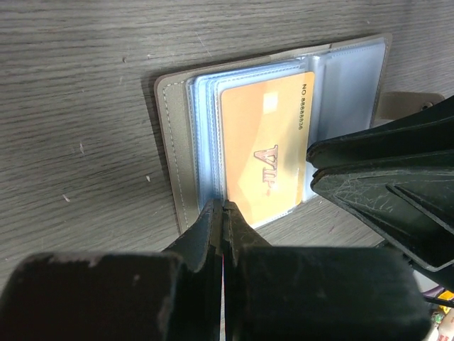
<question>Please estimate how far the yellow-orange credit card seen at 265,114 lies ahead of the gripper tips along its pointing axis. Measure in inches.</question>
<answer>1.2 inches.</answer>
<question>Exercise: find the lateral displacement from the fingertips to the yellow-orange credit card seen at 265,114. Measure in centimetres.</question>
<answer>Right: 2.3 centimetres.</answer>
